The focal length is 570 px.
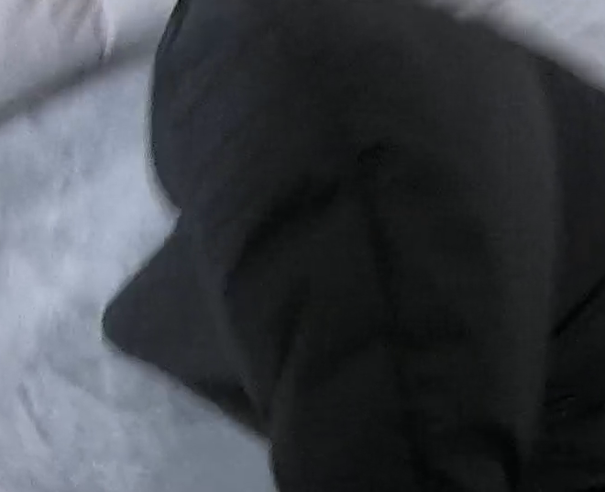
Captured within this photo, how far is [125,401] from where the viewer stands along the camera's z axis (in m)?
0.171

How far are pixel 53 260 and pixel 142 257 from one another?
3.4 centimetres

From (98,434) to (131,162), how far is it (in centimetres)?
10.4

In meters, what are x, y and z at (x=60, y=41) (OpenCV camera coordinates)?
(-0.094, -0.075, 0.188)

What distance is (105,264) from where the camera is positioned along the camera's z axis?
196mm

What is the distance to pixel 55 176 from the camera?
0.204 meters

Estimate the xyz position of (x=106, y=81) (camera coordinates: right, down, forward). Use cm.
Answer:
(-8.3, -6.7, 21.7)

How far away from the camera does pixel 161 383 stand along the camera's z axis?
17.7 centimetres

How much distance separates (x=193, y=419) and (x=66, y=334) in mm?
53

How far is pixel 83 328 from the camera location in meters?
0.182

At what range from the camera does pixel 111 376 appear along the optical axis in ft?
0.575

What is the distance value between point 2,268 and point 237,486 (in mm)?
113

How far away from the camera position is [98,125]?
0.215m

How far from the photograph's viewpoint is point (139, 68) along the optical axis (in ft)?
0.738

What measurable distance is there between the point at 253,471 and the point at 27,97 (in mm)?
160

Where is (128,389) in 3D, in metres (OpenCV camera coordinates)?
(-0.058, 0.045, 0.174)

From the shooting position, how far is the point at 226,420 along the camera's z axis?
17.2 centimetres
